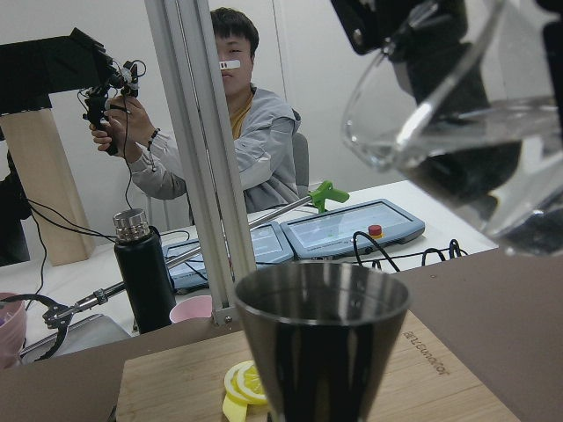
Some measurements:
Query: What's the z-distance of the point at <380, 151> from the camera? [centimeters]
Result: 14.4 cm
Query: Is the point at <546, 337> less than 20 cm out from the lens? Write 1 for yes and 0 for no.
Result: 0
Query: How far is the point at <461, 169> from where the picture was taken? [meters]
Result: 0.131 m
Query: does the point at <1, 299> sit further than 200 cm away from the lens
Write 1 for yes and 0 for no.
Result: 0
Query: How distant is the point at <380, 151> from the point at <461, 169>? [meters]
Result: 0.027 m
